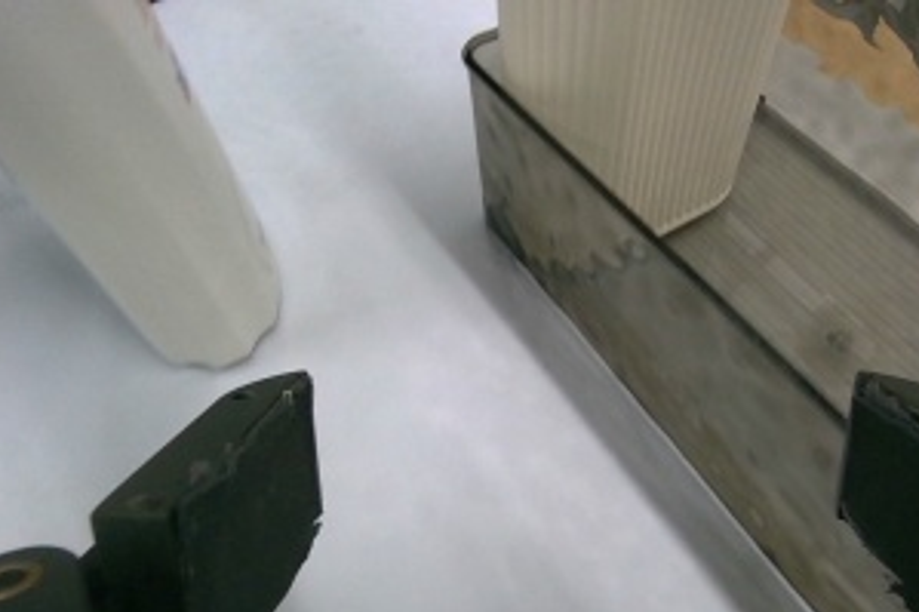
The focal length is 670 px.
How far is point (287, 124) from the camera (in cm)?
31.2
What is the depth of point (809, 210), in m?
0.28
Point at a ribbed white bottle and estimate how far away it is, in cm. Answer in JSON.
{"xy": [53, 72], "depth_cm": 15.2}
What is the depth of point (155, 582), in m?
0.06
